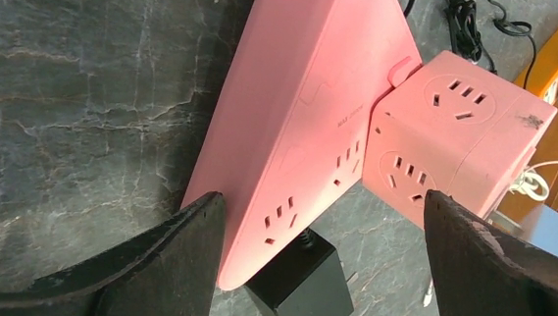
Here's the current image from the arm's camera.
Could you estimate how far point column 553, row 261 is from the camera in inches? Digits only.
Answer: 3.2
Is the camera more than 13 in away from point column 228, row 13? Return a boolean.
Answer: False
Can you see whether point column 2, row 46 or point column 357, row 152 is farther from the camera?
Answer: point column 357, row 152
Give the depth of point column 420, row 50 relative to the camera. Measure in inches. Digits only.
Answer: 10.2
Find the distance between point column 144, row 93 and the camera. Measure in inches. Digits only.
Answer: 5.9
What is the distance between the camera and point column 123, row 106 in inches? Digits only.
Answer: 5.8
What's the spatial distance between point column 420, row 50 and point column 2, row 46 in inches? Digits only.
Answer: 8.5
